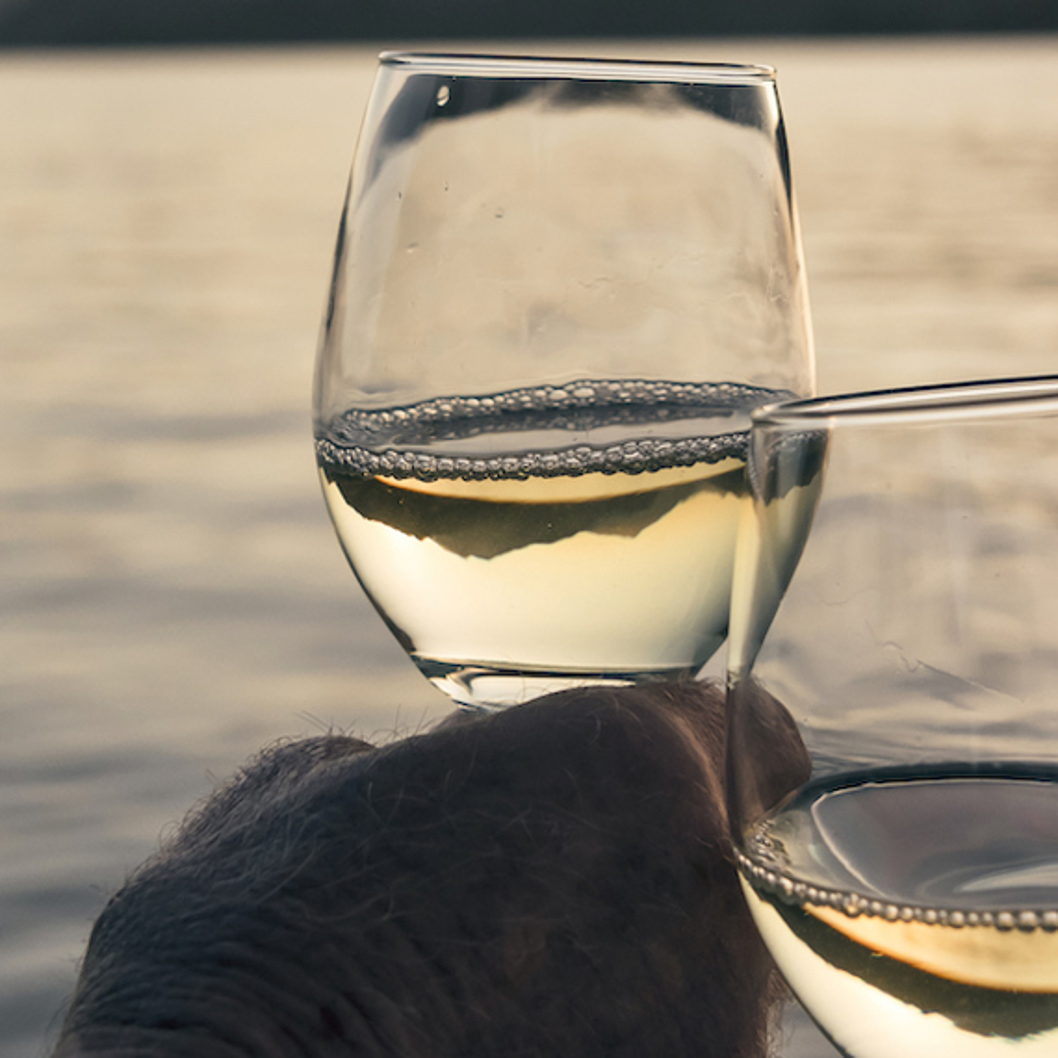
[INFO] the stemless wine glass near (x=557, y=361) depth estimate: 47.2 centimetres
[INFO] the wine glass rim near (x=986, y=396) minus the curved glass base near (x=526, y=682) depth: -11.4 centimetres
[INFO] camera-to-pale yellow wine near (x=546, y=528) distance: 47.0 centimetres
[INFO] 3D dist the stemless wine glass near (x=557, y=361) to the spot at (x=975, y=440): 11.4 centimetres
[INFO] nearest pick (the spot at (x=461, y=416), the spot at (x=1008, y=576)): the spot at (x=1008, y=576)
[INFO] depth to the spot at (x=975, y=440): 37.7 centimetres
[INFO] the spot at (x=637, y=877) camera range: 43.7 centimetres
